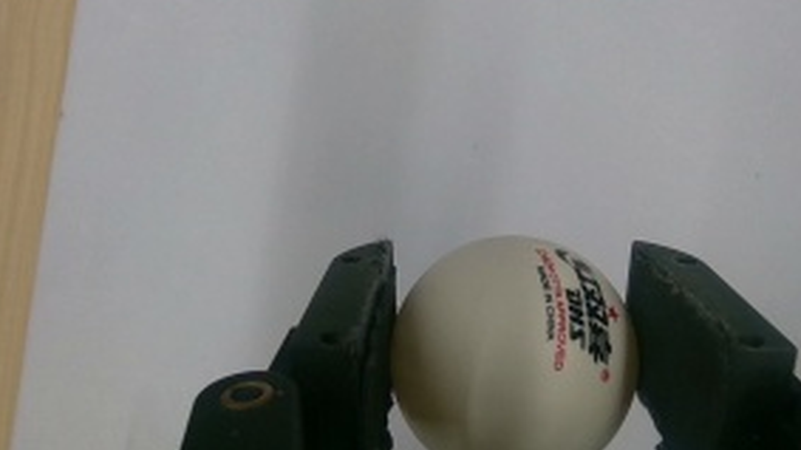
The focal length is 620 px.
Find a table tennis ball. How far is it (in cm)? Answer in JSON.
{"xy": [513, 352], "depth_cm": 7.5}
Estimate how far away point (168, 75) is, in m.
0.343
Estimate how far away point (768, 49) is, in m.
0.269
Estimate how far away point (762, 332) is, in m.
0.071
